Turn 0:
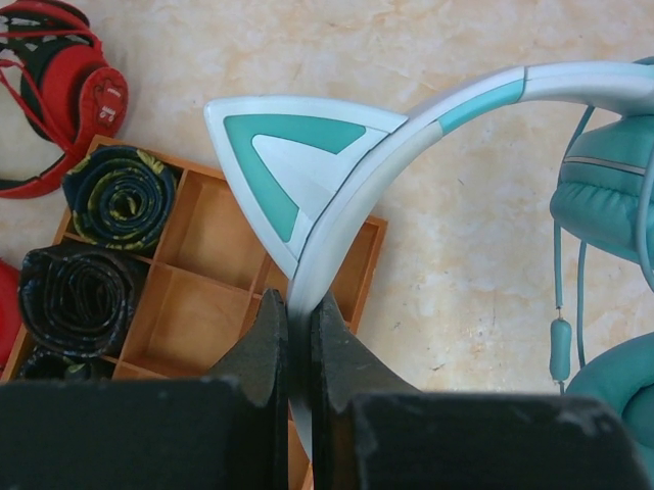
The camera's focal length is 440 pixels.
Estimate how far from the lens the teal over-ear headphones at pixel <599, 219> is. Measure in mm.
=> 126
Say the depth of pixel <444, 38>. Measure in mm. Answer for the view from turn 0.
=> 432
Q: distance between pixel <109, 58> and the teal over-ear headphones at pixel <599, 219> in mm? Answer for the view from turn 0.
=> 457
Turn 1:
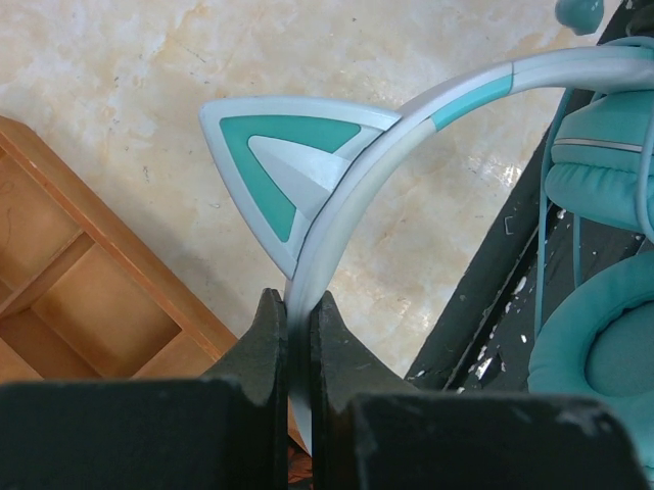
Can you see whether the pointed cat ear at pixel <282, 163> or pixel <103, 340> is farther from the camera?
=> pixel <103, 340>
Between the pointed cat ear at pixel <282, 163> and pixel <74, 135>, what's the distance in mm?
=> 241
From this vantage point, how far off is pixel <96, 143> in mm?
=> 290
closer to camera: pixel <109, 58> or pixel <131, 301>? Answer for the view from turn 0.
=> pixel <131, 301>
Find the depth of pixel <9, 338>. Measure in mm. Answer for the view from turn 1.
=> 253
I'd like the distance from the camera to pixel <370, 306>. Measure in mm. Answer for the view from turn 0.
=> 395
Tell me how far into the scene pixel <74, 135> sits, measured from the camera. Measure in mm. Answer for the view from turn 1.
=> 288
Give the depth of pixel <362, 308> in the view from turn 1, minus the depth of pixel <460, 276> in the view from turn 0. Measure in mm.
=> -82
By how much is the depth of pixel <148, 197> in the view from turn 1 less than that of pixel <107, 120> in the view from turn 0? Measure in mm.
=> 78
